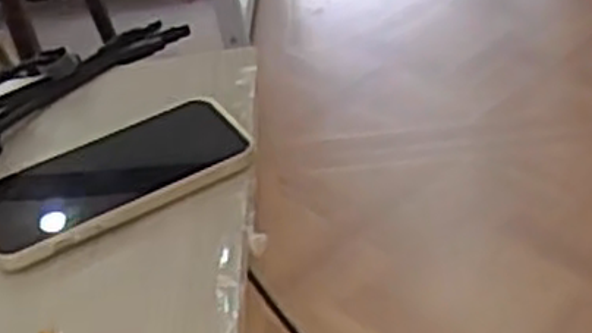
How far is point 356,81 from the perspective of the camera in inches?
77.53

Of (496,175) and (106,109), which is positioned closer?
(106,109)

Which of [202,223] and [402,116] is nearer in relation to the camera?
[202,223]

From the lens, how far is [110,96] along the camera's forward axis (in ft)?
1.986

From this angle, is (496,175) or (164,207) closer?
(164,207)

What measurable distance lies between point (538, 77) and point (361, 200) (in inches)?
19.68

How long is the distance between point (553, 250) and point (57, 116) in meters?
1.082

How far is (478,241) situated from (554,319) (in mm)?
203

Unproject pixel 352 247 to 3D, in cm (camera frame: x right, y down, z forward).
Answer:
(8.8, 12.5, 159.7)

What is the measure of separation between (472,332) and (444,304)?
71 millimetres

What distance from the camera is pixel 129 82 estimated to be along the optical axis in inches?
24.45

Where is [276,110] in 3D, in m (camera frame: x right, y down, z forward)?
(-0.036, -0.102, 1.866)

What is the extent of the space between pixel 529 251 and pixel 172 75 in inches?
41.00

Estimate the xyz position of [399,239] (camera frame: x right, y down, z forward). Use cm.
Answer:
(16.2, 11.4, 159.8)

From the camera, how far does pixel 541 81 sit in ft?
6.278

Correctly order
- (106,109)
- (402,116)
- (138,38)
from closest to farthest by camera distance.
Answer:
(106,109) → (138,38) → (402,116)

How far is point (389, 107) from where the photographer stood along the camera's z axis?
1.872 metres

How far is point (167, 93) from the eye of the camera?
1.947 feet

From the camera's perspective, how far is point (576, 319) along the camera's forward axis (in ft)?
4.615

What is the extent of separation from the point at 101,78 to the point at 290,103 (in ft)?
4.163

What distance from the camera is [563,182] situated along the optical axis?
1664 mm

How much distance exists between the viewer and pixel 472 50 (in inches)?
79.43

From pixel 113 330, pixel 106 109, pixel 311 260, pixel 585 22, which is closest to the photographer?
pixel 113 330
